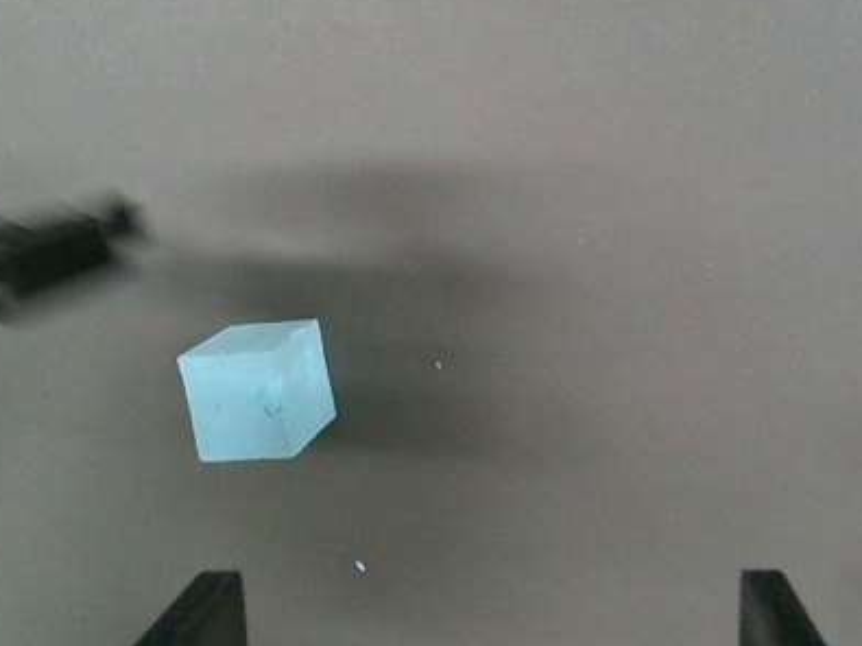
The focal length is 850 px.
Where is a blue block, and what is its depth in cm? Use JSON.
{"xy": [256, 380], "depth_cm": 45.2}
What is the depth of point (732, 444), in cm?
47.4
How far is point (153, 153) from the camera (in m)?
0.483
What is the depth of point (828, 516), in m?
0.477
